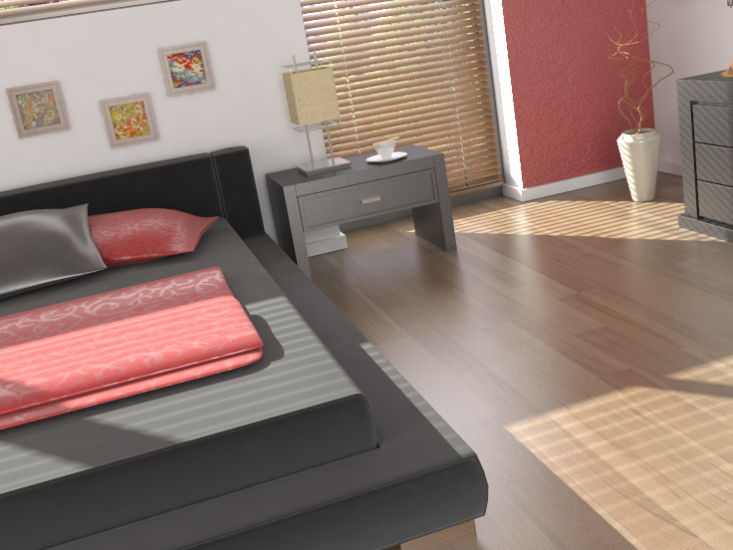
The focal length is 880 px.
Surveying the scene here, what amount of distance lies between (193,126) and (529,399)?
2.12 metres

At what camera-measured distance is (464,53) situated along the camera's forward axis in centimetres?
438

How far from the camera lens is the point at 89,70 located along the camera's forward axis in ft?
12.0

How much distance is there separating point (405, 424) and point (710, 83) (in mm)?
2061

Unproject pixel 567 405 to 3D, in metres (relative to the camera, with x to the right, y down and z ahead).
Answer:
(0.52, 0.34, 2.27)

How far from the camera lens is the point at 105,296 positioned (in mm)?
2653

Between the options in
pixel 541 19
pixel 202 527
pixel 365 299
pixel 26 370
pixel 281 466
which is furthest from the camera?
pixel 541 19

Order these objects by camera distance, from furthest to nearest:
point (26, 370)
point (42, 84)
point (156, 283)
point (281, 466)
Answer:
point (42, 84), point (156, 283), point (26, 370), point (281, 466)

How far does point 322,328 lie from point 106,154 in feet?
5.43

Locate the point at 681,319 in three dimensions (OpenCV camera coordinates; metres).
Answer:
(0.97, 0.14, 2.68)

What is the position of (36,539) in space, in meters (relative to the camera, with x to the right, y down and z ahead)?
(-0.61, 0.49, 1.67)

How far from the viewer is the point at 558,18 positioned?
4288mm

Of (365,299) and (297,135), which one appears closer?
(365,299)

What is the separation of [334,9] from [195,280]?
6.66ft

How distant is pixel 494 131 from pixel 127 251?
2.16 meters

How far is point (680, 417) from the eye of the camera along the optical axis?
2.11 m

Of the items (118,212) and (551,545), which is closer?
(551,545)

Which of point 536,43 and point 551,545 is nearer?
point 551,545

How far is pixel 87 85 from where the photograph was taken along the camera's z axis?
3.66 m

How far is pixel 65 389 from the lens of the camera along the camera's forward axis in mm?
1990

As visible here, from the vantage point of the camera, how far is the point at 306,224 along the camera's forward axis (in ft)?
11.8

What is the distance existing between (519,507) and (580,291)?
1340mm

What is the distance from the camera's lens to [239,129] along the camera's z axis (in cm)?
388
